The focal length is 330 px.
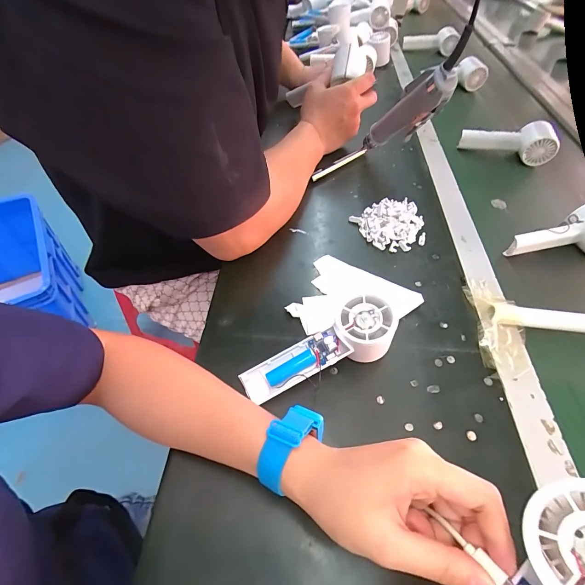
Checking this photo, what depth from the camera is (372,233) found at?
44.3 cm

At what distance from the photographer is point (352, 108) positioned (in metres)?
0.531

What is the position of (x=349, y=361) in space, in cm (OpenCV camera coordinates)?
(5.8, 7.0, 33.1)

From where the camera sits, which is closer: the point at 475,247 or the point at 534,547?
the point at 534,547

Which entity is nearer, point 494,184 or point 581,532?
point 581,532

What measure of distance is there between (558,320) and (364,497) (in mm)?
314

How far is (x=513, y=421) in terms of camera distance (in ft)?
0.974

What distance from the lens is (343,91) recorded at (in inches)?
20.52

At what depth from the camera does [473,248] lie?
1.442ft

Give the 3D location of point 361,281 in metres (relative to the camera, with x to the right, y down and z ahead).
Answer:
(0.083, -0.014, 0.394)

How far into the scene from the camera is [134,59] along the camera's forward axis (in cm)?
22.8

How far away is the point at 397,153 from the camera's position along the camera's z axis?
595 mm

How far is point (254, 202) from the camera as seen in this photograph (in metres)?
0.334

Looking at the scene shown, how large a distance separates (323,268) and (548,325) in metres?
0.255

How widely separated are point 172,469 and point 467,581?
0.213 meters

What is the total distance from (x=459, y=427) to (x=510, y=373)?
3.33 inches

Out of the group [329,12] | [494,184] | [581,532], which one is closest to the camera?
[581,532]

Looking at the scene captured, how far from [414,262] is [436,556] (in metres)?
0.320

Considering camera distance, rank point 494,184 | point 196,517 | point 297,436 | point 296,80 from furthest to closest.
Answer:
point 296,80, point 494,184, point 196,517, point 297,436

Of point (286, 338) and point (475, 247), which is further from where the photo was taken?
point (475, 247)

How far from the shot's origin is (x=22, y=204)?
1081 mm

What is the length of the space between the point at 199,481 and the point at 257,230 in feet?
0.819

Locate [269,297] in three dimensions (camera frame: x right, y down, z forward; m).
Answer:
(-0.027, 0.006, 0.385)
